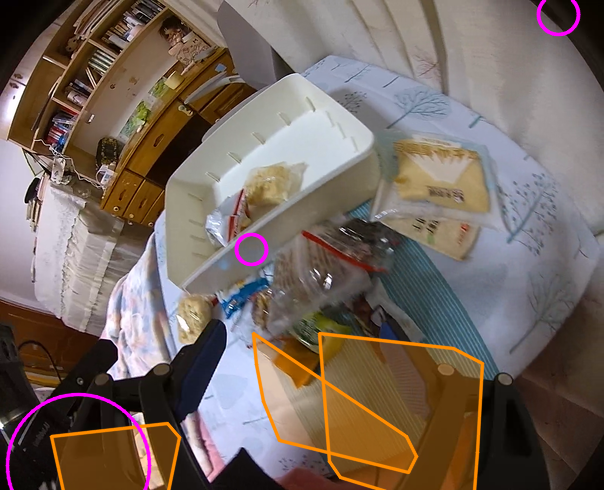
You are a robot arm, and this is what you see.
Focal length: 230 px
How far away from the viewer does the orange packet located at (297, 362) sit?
0.248 m.
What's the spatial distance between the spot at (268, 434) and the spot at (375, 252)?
0.283 m.
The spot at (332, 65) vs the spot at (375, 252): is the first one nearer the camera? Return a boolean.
False
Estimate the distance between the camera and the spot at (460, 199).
0.186 m.
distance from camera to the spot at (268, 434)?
0.254 m.
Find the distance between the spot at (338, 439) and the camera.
0.213 m.
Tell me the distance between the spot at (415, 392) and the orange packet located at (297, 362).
0.198 m.
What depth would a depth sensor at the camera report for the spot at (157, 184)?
1.171 m.
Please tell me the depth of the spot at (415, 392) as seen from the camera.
0.068 m.
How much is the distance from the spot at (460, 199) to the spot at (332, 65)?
0.441 m.
